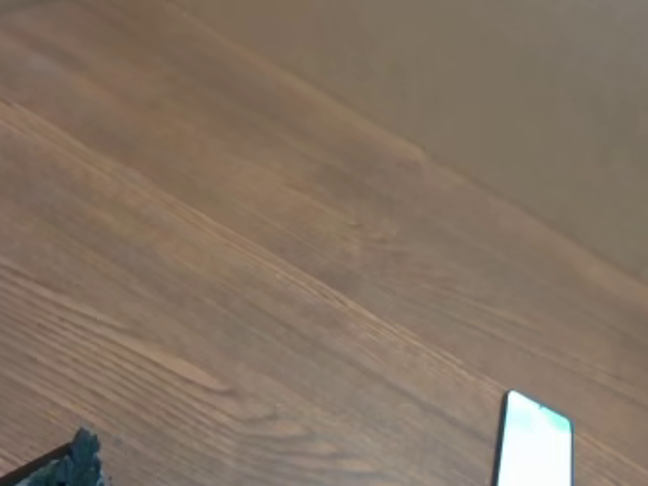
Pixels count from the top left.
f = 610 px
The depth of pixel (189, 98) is 761 mm.
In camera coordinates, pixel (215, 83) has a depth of 810 mm.
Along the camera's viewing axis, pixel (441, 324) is 628 mm out.
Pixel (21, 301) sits 473 mm from the camera.
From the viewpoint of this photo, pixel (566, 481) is 521 mm away.
